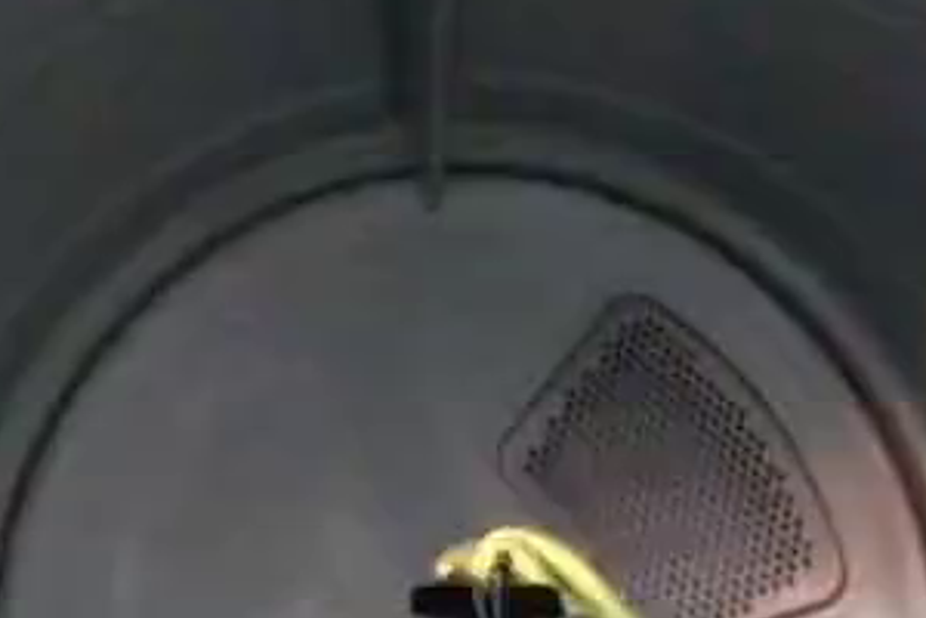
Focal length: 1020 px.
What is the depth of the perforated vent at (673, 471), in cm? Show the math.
Actual size ≈ 22.7 cm
Edges: (558, 364), (815, 605)
Apparent size = √((815 − 558)² + (605 − 364)²) = 352 px
Depth = focal length × actual size / apparent size = 1020 × 22.7 / 352 = 65.8 cm
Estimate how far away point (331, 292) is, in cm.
68.0
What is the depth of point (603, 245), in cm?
67.2
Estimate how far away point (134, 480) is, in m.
0.670
